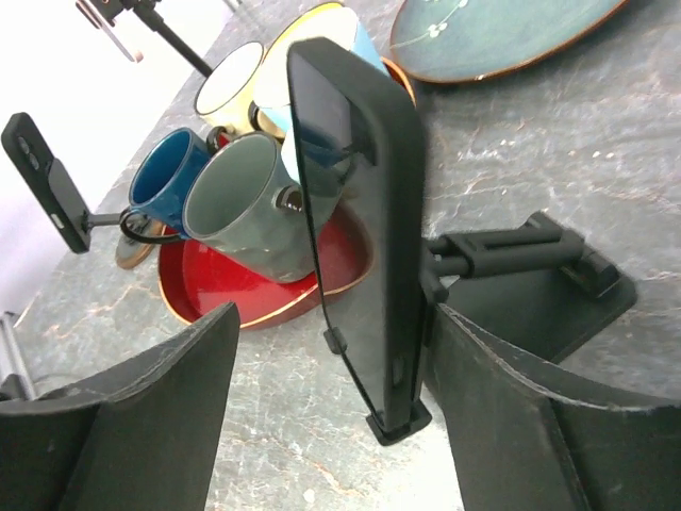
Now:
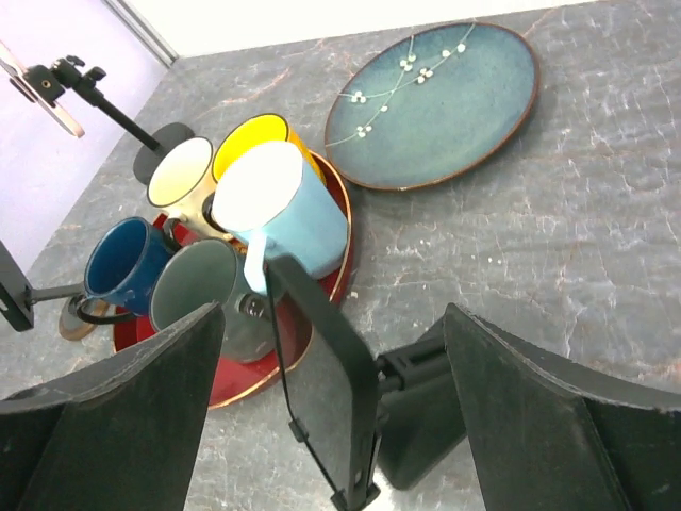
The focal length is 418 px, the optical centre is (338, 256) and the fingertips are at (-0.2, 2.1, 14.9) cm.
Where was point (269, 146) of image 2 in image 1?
[324, 14]
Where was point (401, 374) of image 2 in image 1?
[469, 256]
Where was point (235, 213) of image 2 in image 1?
[276, 89]
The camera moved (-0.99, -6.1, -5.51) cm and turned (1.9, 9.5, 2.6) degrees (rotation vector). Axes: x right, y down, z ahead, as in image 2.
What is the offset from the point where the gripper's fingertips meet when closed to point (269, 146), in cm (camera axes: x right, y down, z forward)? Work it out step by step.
Match in image 1: (324, 14)
Lens distortion: small
With the camera's turn undone = (324, 14) rotated by (-1.9, -9.5, -2.6) degrees = (244, 30)
Disparity in y = 30 − 146 = -116 px
Pixels from centre = 30 − 256 = -226 px
Depth = (focal length × move down − pixels from centre × move ahead) / disparity = (418 × (-6.1) − (-226) × (-5.51)) / (-116) = (-2549.8 − 1245.26) / (-116) = -3795.06 / (-116) = 32.7 cm
Right of the camera = (x − centre x) × depth / focal length = (269 − 338) × 32.7 / 418 = -5.4 cm
Down from the camera = (y − centre y) × depth / focal length = (146 − 256) × 32.7 / 418 = -8.6 cm
From the fingertips = (right, down, depth) − fingertips = (-5.4, -8.6, 32.7) − (-0.2, 2.1, 14.9) = (-5.2, -10.7, 17.8) cm
Between the fingers? no
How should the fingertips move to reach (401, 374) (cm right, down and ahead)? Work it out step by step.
Match in image 1: (469, 256)
Lens distortion: small
With the camera's turn undone = (469, 256) rotated by (-1.9, -9.5, -2.6) degrees = (396, 265)
Disparity in y = 265 − 374 = -109 px
Pixels from centre = 265 − 256 = 9 px
Depth = (focal length × move down − pixels from centre × move ahead) / disparity = (418 × (-6.1) − 9 × (-5.51)) / (-109) = (-2549.8 − (-49.59)) / (-109) = -2500.21 / (-109) = 22.9 cm
Right of the camera = (x − centre x) × depth / focal length = (401 − 338) × 22.9 / 418 = 3.5 cm
Down from the camera = (y − centre y) × depth / focal length = (374 − 256) × 22.9 / 418 = 6.5 cm
From the fingertips = (right, down, depth) − fingertips = (3.5, 6.5, 22.9) − (-0.2, 2.1, 14.9) = (3.7, 4.4, 8.0) cm
Between the fingers? no
